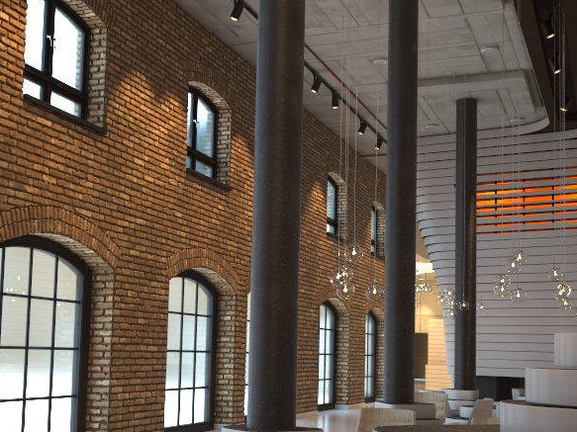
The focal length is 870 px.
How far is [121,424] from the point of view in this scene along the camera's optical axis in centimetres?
1054

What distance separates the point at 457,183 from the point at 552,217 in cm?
315

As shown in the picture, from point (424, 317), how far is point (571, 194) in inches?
875

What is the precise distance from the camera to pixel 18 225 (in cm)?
881

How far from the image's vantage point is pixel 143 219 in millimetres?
11311

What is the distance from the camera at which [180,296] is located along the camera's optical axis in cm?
1303

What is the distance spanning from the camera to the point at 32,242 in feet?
31.3

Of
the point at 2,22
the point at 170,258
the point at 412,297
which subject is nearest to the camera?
the point at 2,22

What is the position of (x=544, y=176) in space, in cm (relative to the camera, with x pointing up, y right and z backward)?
(80, 528, -1850)

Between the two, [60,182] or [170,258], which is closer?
[60,182]

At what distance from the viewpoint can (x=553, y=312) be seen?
1805cm

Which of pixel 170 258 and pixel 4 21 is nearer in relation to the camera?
pixel 4 21

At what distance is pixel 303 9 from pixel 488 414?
647cm

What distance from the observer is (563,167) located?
18.4 meters

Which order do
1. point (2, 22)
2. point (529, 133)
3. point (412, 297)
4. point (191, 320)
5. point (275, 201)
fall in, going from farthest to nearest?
point (529, 133)
point (191, 320)
point (412, 297)
point (2, 22)
point (275, 201)

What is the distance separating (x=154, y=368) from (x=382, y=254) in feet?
43.2

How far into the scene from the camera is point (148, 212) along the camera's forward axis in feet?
37.5

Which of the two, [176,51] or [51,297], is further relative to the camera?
[176,51]

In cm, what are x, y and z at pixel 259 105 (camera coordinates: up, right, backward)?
(86, -23, -691)

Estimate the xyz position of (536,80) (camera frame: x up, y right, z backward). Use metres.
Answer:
(2.25, 4.14, -15.10)

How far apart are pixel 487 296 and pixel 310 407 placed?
181 inches

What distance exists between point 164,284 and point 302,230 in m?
5.89

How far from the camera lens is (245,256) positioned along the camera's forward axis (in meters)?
14.6
